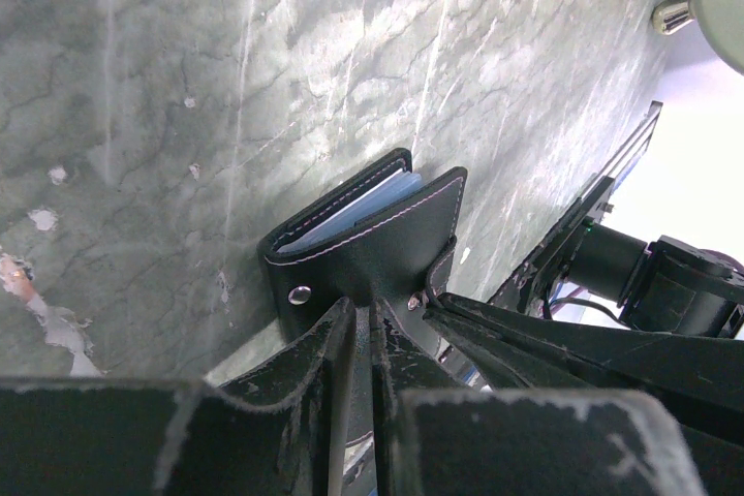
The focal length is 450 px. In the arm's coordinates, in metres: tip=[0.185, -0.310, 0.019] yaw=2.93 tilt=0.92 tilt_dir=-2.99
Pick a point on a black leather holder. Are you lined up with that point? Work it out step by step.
Black leather holder: pixel (386, 258)
Where the gripper would land, going straight down: (323, 282)
Gap right in the image: about 0.013 m
Gap up in the image: about 0.012 m
Image right, in the arm's axes = (cos(yaw), sin(yaw)) = (cos(2.93), sin(2.93)) = (-0.978, 0.210)
Image up, in the arm's axes = (-sin(yaw), cos(yaw)) = (-0.210, -0.978)
Move = gap right * image right + gap up * image up = 0.013 * (-0.978, 0.210) + 0.012 * (-0.210, -0.978) = (-0.015, -0.009) m
New position = tip + move = (0.185, -0.310) + (-0.015, -0.009) = (0.170, -0.319) m
Distance to move = sqrt((-0.015)^2 + (-0.009)^2) = 0.017 m
Lined up (within 0.02 m)? 0.017 < 0.02, so yes
